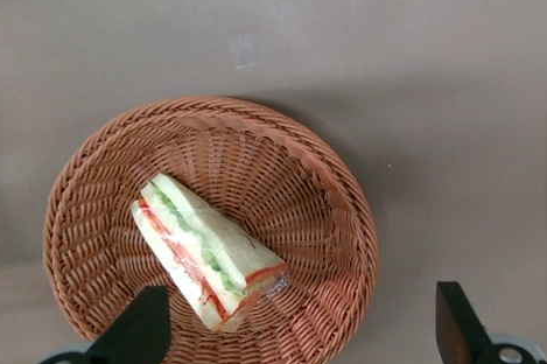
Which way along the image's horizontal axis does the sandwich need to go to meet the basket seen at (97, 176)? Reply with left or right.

left

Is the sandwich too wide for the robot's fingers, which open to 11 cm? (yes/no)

no

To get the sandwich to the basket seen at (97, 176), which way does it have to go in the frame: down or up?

up

